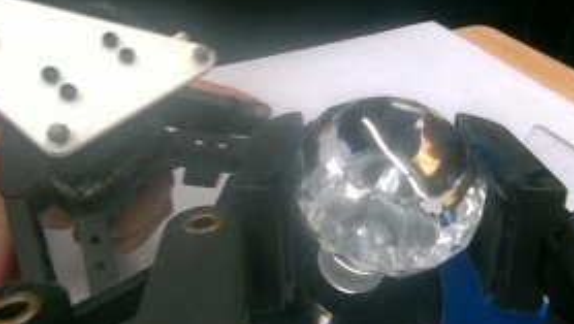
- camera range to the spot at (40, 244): 17.3 centimeters
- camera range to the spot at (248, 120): 21.4 centimeters
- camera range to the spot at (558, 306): 6.8 centimeters
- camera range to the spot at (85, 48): 15.2 centimeters
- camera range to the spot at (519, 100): 43.6 centimeters
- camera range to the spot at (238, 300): 5.8 centimeters
